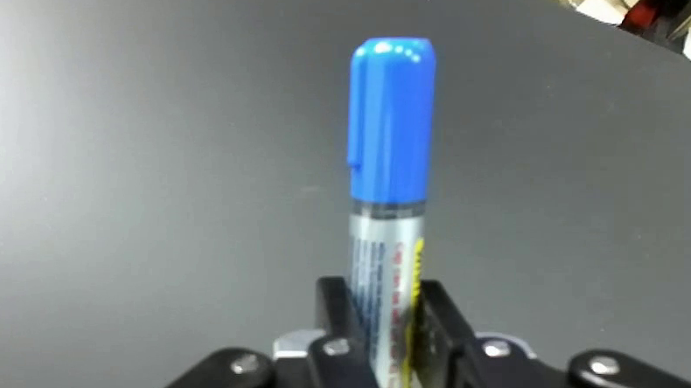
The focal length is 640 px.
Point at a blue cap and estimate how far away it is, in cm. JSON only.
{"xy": [394, 60], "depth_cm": 13.7}
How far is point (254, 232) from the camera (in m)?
0.318
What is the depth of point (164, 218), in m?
0.317
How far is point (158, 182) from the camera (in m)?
0.324
